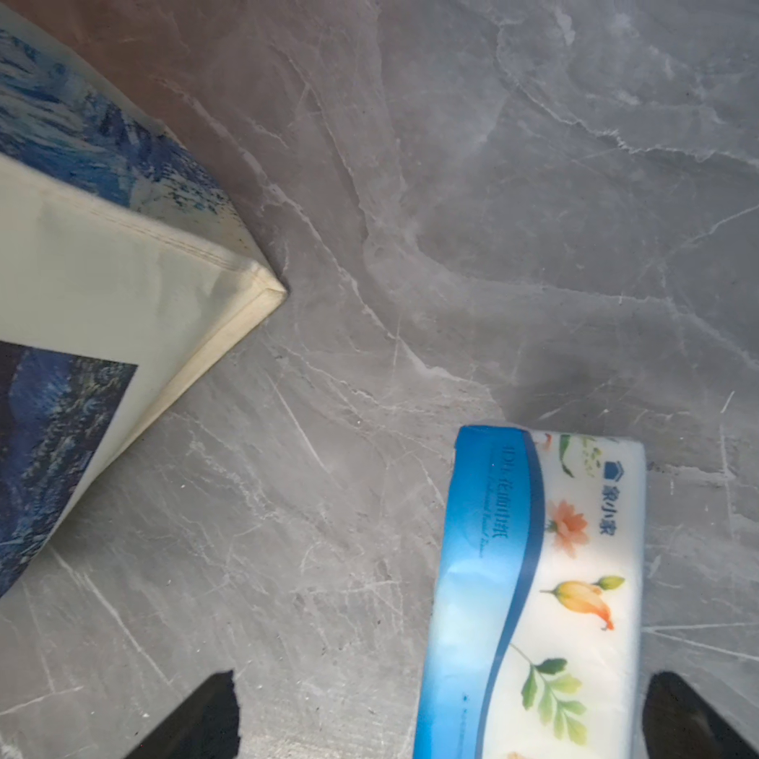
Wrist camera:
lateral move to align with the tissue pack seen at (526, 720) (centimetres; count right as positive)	2.6
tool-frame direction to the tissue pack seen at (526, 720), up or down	down
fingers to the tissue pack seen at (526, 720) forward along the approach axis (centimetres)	3.7
